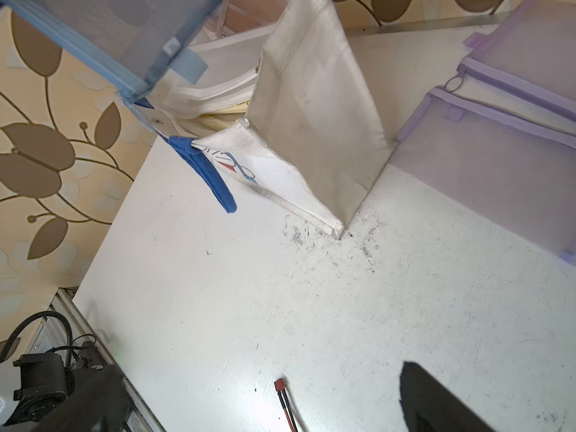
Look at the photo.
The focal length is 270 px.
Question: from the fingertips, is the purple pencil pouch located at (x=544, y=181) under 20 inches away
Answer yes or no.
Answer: Yes

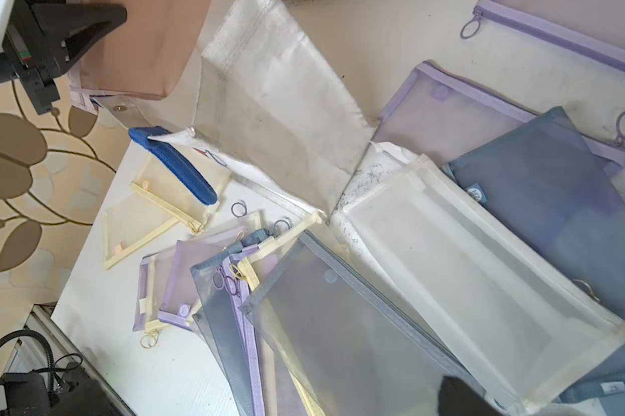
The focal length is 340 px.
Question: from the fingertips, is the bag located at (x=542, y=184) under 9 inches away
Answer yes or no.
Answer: No

